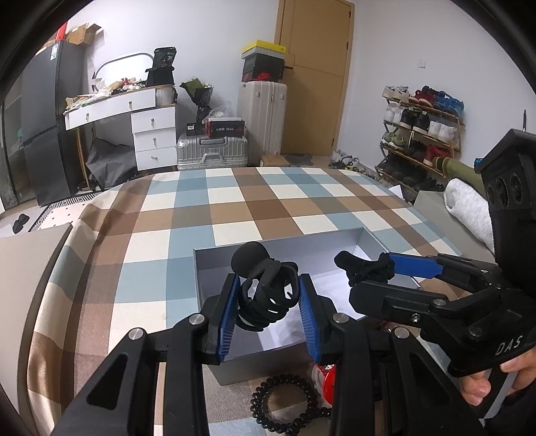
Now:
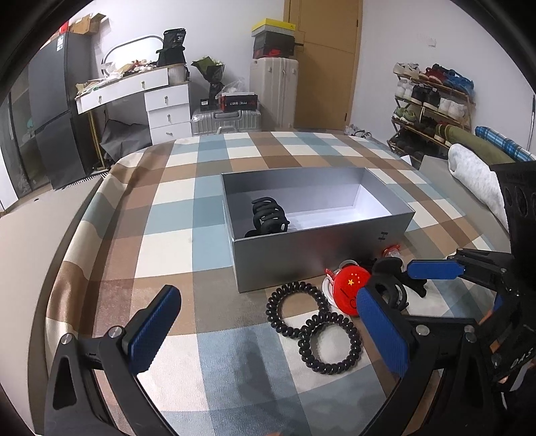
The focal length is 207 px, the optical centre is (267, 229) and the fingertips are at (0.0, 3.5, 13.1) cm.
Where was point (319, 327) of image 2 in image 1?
[308, 423]
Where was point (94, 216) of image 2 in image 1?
[62, 277]
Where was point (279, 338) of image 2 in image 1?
[265, 432]
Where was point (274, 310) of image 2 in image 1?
[259, 406]
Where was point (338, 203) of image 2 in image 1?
[333, 265]
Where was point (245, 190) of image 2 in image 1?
[221, 265]
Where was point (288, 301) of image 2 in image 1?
[275, 393]
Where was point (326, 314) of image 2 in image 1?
[315, 409]
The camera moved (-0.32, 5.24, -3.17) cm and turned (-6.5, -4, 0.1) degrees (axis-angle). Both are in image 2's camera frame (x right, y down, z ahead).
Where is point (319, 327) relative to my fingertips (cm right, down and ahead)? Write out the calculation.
In image 1: (308, 423)
Lens distortion: too large to triangulate
Depth by eye ≈ 14.2 cm
Right of the camera ≈ 4.0 cm
Down from the camera ≈ 7.5 cm
Offset = (right, down, depth) - fingertips = (4.0, 7.5, 14.2) - (0.0, 3.5, 13.1) = (4.0, 4.0, 1.1) cm
Would the fingertips close on that exact spot? no
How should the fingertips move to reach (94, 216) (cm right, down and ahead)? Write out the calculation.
In image 1: (62, 277)
Lens distortion: too large to triangulate
Depth by eye ≈ 19.0 cm
Right of the camera ≈ -21.7 cm
Down from the camera ≈ -1.6 cm
Offset = (right, down, depth) - fingertips = (-21.7, -1.6, 19.0) - (0.0, 3.5, 13.1) = (-21.7, -5.1, 5.9) cm
Would the fingertips close on that exact spot? no
